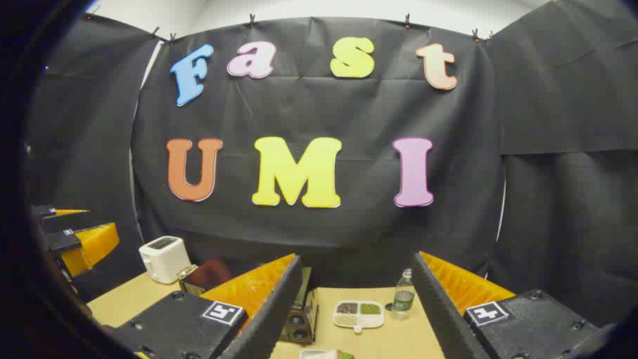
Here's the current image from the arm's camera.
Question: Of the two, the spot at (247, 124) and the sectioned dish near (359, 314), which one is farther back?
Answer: The spot at (247, 124)

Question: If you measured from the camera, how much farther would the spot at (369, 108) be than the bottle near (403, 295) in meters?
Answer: 0.294 meters

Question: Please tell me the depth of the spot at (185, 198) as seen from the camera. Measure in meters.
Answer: 0.853 meters

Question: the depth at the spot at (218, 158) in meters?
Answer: 0.828 meters

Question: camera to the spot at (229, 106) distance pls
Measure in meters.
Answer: 0.830 meters

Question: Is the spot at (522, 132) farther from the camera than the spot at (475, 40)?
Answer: No

